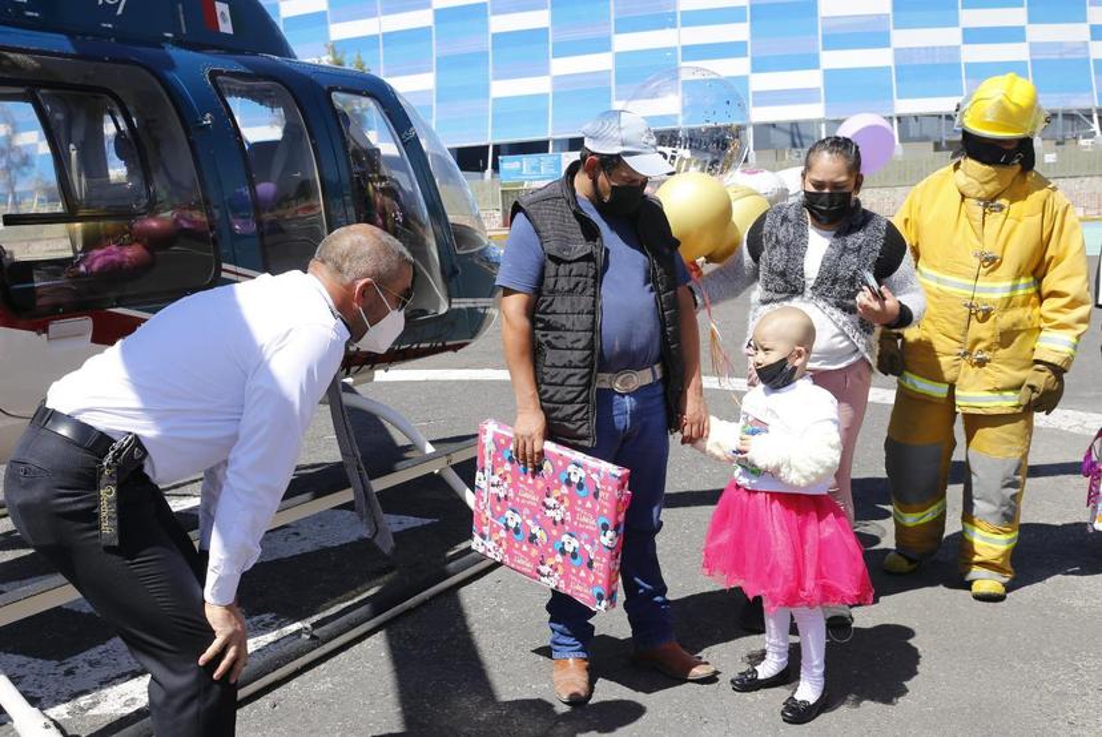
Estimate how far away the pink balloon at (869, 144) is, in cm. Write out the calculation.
Edges: (849, 117), (882, 168)
Physical span ≈ 28.3 cm
Span in pixels = √((882 - 849)² + (168 - 117)²) = 61 px
Focal length ≈ 1050 px
Depth = focal length × physical span / span in pixels = 1050 × 28.3 / 61 = 487.1 cm
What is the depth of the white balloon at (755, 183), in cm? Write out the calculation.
Edges: (728, 175), (788, 196)
Physical span ≈ 31.5 cm
Span in pixels = √((788 - 728)² + (196 - 175)²) = 64 px
Depth = focal length × physical span / span in pixels = 1050 × 31.5 / 64 = 516.8 cm
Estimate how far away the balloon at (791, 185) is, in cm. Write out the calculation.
Edges: (790, 167), (790, 199)
Physical span ≈ 16.9 cm
Span in pixels = 199 - 167 = 32 px
Depth = focal length × physical span / span in pixels = 1050 × 16.9 / 32 = 554.5 cm
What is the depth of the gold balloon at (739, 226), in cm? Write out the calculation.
Edges: (743, 185), (720, 263)
Physical span ≈ 35.3 cm
Span in pixels = √((743 - 720)² + (263 - 185)²) = 81 px
Depth = focal length × physical span / span in pixels = 1050 × 35.3 / 81 = 457.6 cm
